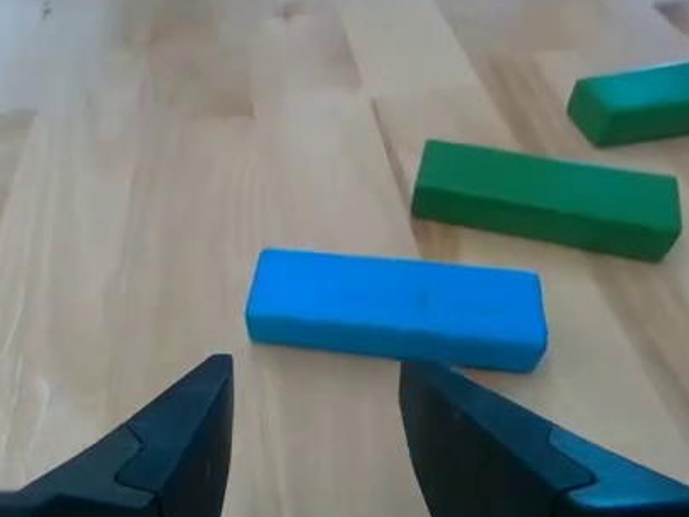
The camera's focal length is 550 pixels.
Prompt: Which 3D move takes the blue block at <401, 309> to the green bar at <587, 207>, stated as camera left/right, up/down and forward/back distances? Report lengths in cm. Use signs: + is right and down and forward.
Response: (+6, -3, +2)

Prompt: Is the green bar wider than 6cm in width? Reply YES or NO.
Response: NO

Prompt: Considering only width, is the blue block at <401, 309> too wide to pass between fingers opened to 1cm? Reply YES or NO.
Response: YES

